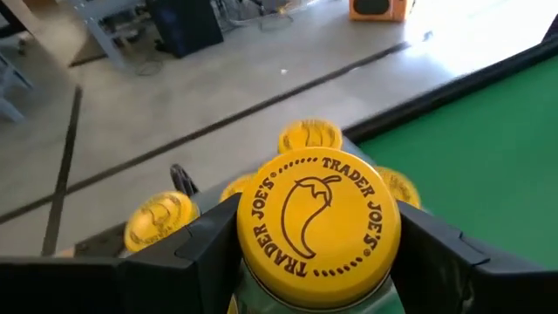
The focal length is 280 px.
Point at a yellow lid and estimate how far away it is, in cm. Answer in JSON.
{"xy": [167, 212], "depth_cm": 19.4}
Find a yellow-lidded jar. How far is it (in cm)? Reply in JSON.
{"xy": [312, 132], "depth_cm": 21.6}
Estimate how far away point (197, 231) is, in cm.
7.3
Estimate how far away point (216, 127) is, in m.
1.780
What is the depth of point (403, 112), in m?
0.352
